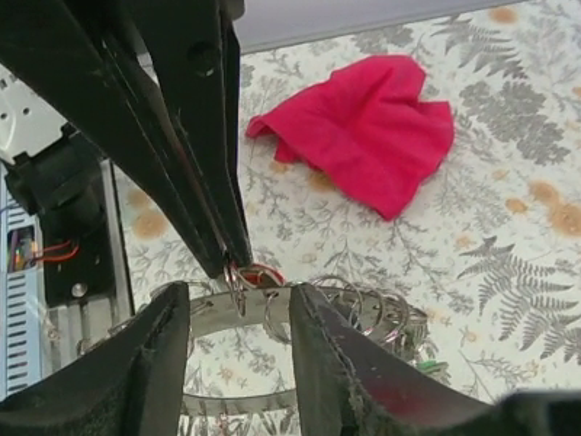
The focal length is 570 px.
the magenta cloth seen at [362, 132] distance from lens	648 mm.
viewer distance to pixel [546, 246]	608 mm.
greater camera distance (pixel [510, 272], pixel [376, 371])	Pixel [510, 272].
pixel [546, 246] to the magenta cloth seen at [362, 132] dist	226 mm.
